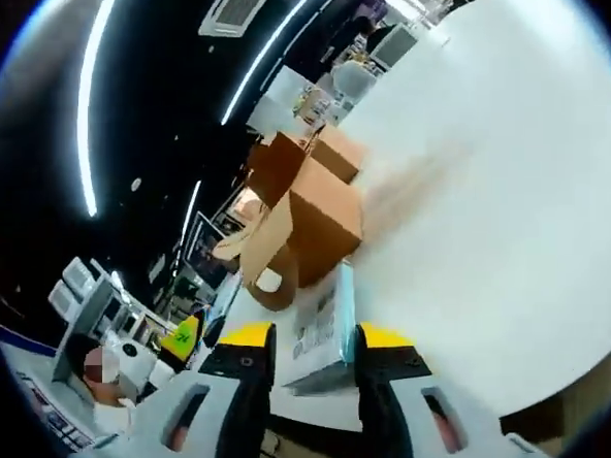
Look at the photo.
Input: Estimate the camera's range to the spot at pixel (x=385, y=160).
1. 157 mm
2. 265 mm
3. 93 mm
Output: 2
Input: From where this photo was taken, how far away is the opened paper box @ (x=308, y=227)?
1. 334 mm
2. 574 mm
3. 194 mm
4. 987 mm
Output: 3
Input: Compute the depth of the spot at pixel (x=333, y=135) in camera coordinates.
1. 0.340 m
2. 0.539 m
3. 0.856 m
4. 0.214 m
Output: 1
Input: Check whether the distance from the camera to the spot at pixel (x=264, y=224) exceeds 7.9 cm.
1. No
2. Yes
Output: 2
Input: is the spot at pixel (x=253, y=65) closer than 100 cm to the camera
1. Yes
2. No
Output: 2
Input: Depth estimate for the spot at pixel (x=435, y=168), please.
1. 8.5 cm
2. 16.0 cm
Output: 2
